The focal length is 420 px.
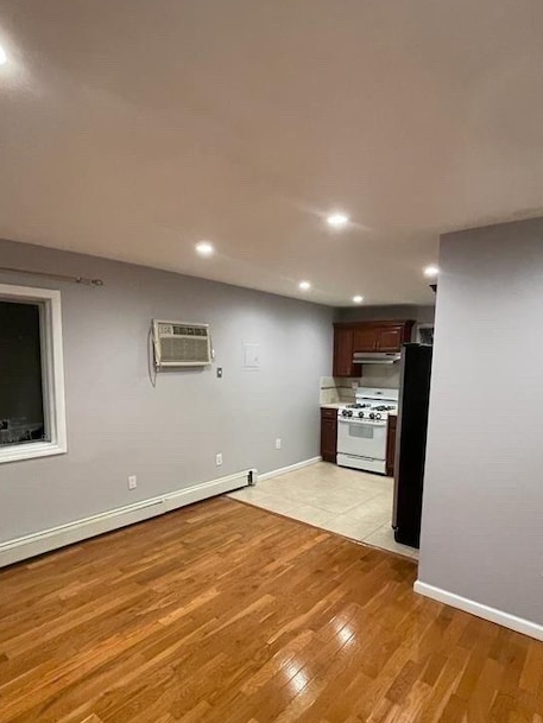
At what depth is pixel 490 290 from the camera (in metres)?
2.42

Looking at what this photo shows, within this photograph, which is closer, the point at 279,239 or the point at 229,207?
the point at 229,207

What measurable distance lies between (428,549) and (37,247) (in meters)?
3.42

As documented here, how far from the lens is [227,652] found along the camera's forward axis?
204 cm

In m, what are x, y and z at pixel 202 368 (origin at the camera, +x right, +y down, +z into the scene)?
(-0.70, 0.10, 4.33)

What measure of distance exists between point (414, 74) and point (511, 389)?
5.66 feet

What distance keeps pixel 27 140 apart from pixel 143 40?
77cm

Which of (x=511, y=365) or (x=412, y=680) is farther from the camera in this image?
(x=511, y=365)

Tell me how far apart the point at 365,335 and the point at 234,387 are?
225cm

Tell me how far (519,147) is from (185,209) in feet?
5.11

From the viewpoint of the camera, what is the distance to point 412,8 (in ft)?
3.40

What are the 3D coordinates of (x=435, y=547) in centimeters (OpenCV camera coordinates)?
(106, 122, 257)

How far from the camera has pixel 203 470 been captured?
4355mm

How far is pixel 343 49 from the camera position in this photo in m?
1.16

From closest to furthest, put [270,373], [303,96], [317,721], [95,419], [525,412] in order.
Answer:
1. [303,96]
2. [317,721]
3. [525,412]
4. [95,419]
5. [270,373]

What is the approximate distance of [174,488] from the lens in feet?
13.3

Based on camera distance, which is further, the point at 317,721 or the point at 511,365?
the point at 511,365

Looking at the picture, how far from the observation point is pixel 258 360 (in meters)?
5.00

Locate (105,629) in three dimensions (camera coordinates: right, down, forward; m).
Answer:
(-0.95, 1.53, 2.23)

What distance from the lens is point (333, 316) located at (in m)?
6.27

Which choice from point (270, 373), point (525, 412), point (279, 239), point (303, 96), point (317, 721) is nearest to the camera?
point (303, 96)

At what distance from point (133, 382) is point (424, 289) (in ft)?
10.1

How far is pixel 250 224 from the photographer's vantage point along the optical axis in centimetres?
263
